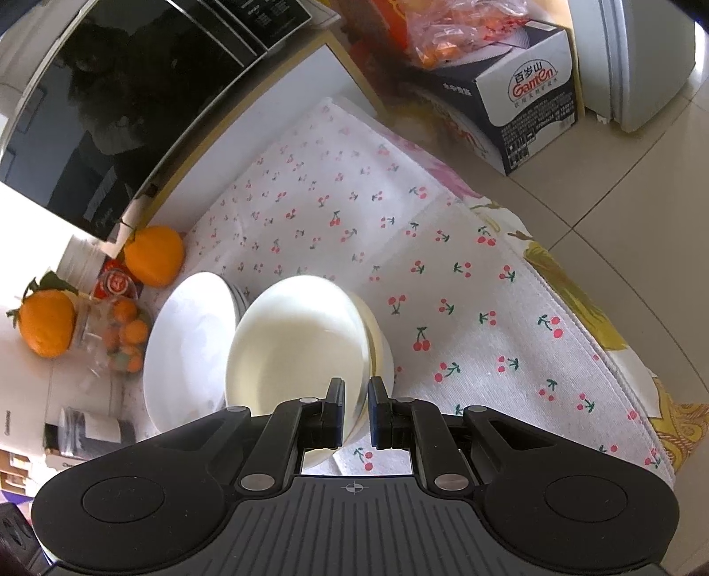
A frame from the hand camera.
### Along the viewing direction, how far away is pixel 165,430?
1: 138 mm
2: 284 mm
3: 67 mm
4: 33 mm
2: 284 mm

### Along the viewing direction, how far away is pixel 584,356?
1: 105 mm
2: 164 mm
2: 164 mm

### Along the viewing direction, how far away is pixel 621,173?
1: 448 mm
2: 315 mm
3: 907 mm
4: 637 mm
1: 448 mm

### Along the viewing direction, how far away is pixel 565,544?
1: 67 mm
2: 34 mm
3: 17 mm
2: 34 mm

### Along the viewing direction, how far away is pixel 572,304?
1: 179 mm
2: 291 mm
1: 179 mm

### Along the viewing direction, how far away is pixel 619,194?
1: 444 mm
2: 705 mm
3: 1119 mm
1: 444 mm

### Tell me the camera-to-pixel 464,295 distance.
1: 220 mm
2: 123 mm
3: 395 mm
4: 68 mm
1: 220 mm

